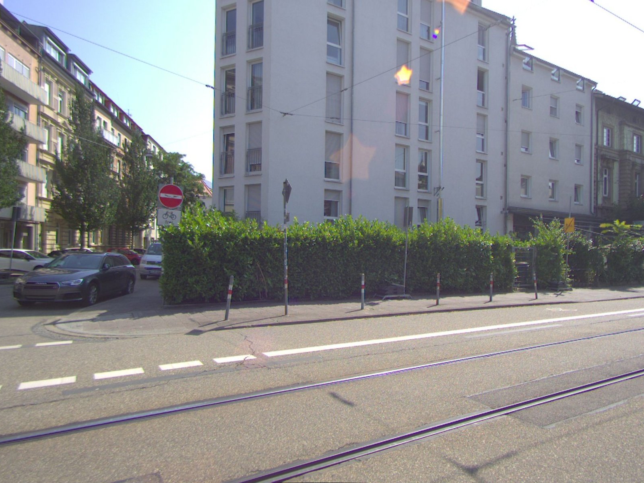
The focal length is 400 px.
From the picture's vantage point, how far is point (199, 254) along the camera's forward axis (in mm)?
10066

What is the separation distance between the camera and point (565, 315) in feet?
30.7

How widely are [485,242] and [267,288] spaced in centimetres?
932

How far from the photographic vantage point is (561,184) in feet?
94.0

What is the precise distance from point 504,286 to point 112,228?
43417mm

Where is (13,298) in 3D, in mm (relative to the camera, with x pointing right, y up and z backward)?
(-8863, -1558, -11362)

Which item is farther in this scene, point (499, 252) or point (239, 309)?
point (499, 252)

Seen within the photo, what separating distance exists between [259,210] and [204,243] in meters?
7.34

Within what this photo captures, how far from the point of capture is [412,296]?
12431 millimetres

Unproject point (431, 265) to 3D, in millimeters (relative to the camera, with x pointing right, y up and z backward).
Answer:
(3938, -845, -14208)

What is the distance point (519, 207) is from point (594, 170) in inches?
455

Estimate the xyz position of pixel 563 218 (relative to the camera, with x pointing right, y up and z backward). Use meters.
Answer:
(10.89, 0.99, -17.89)

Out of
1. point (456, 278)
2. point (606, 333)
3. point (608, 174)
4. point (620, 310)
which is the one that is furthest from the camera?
point (608, 174)

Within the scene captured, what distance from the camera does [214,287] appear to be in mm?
10258

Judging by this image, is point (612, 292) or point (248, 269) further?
point (612, 292)

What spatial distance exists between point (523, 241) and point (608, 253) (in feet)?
17.4

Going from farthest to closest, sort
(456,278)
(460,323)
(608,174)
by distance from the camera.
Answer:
1. (608,174)
2. (456,278)
3. (460,323)

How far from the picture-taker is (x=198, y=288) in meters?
9.94

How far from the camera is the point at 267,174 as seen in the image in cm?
1731

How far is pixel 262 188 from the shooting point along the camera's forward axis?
683 inches

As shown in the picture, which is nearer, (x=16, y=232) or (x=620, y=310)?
(x=620, y=310)

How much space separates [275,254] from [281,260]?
212 centimetres

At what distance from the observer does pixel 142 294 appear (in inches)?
494
